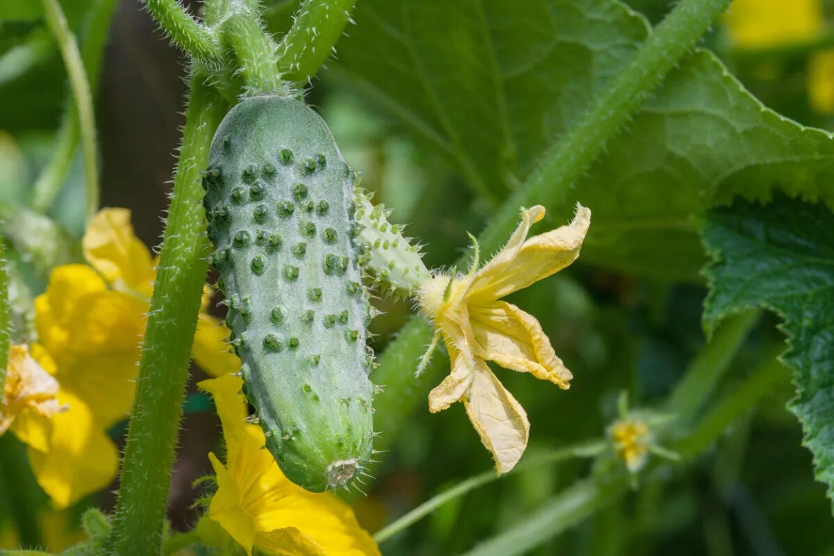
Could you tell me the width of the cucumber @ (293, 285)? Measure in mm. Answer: 26
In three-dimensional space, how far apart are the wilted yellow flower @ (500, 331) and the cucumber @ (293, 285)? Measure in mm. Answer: 47
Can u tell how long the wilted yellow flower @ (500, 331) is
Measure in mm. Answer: 52
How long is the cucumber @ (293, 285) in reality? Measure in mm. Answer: 74
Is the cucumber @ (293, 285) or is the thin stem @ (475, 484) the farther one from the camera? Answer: thin stem
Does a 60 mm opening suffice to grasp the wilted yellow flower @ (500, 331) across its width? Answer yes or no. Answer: Yes.
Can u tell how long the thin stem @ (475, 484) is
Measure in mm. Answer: 60
